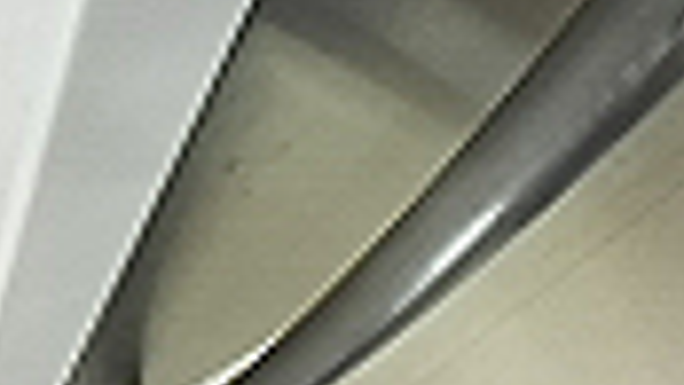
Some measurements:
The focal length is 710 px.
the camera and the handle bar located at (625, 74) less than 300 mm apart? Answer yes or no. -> yes
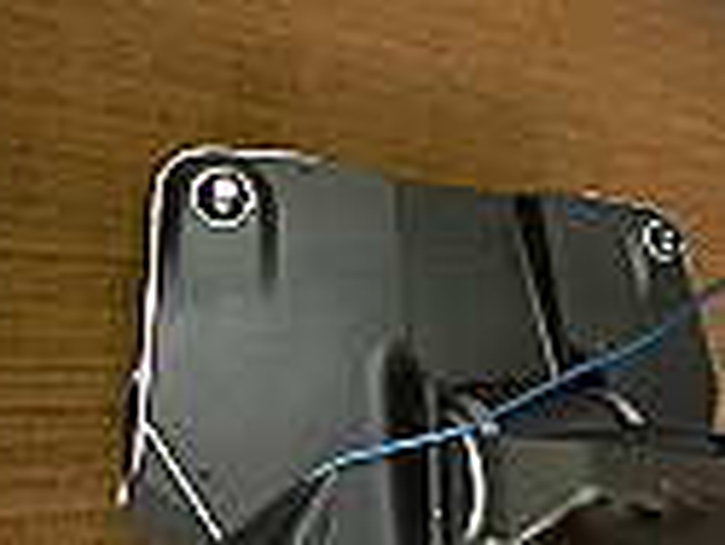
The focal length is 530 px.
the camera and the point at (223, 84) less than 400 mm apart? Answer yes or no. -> no
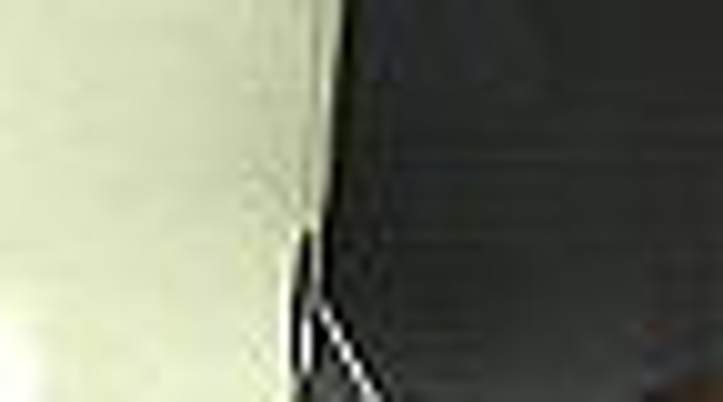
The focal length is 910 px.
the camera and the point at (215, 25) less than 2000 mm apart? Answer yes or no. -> yes
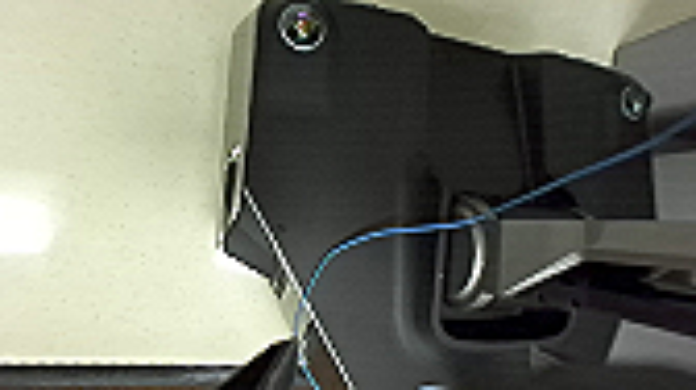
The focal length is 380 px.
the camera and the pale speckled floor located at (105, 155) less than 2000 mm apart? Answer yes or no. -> yes
